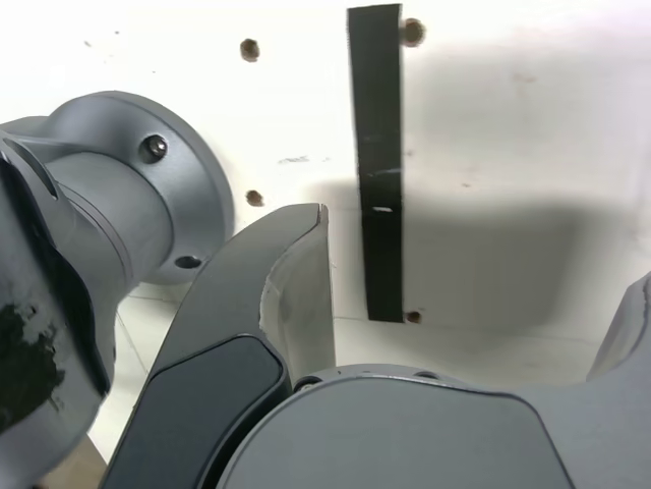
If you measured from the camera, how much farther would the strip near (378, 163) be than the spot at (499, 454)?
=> The strip near (378, 163) is farther by 4.8 inches.
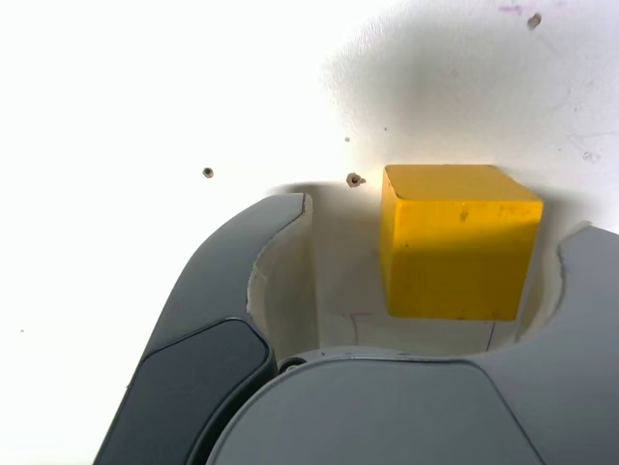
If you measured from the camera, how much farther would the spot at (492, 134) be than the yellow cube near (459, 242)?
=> The spot at (492, 134) is farther by 0.9 inches.
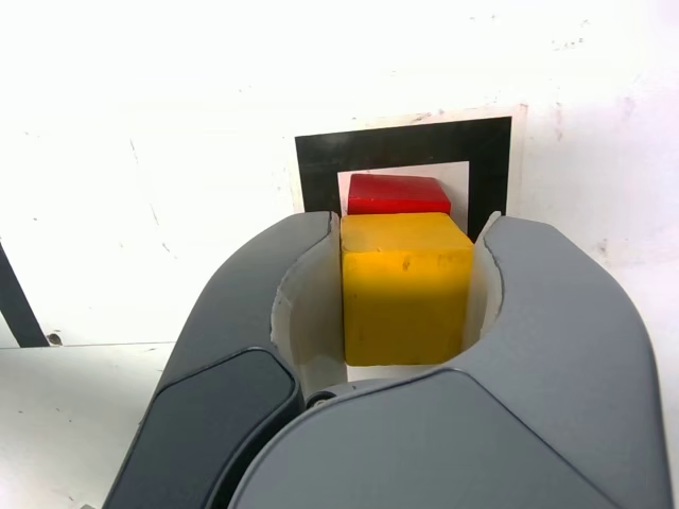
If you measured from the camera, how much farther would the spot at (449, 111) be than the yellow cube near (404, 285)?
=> The spot at (449, 111) is farther by 2.6 inches.
